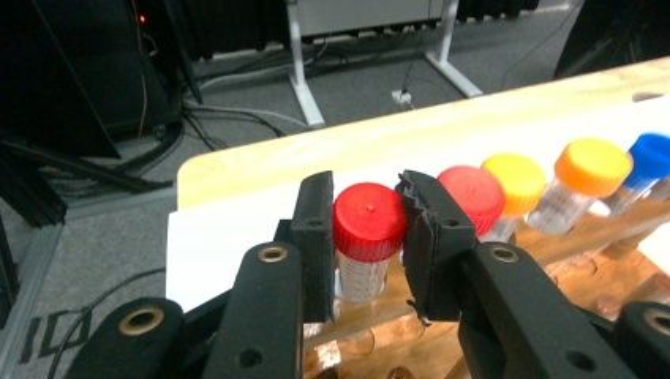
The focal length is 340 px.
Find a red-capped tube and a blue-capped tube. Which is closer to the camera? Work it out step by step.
Red-capped tube: pixel (365, 243), depth ≈ 8.7 cm
Blue-capped tube: pixel (651, 158), depth ≈ 12.6 cm
Comparison: 8.7 < 12.6
Answer: red-capped tube
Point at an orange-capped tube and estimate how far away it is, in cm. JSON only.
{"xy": [583, 179], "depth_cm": 11.6}
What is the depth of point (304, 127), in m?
1.425
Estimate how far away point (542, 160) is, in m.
0.307
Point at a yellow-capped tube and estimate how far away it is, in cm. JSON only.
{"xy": [520, 185], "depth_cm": 10.7}
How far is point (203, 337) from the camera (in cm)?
6.7
